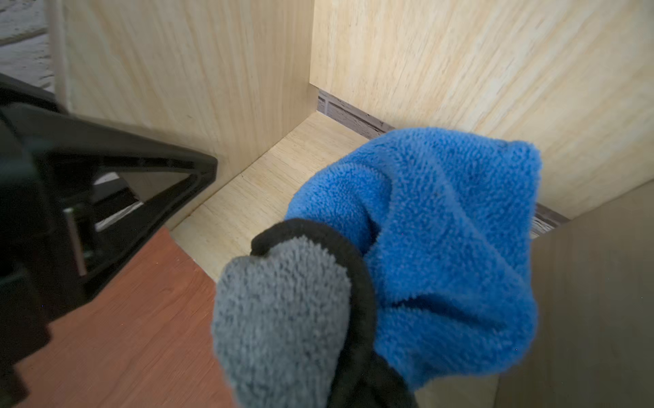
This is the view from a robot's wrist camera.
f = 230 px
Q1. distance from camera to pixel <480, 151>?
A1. Around 7.8 centimetres.

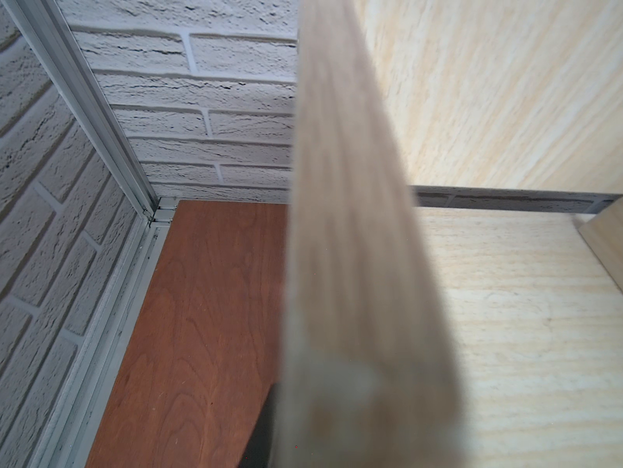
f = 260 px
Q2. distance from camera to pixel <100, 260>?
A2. Around 41.5 centimetres.

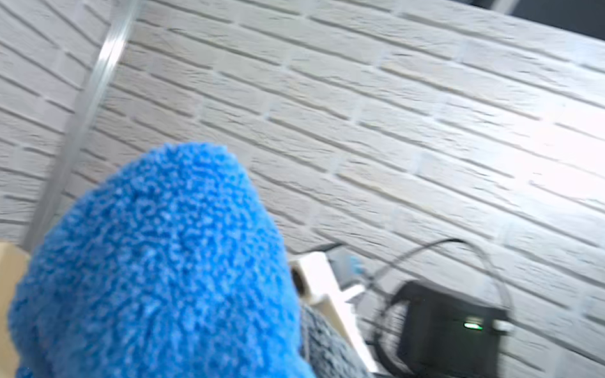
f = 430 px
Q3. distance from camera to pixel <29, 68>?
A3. Around 66.5 centimetres.

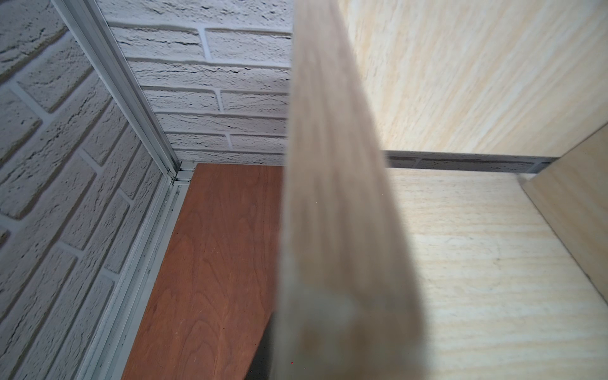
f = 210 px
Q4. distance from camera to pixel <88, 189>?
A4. Around 32.9 centimetres.

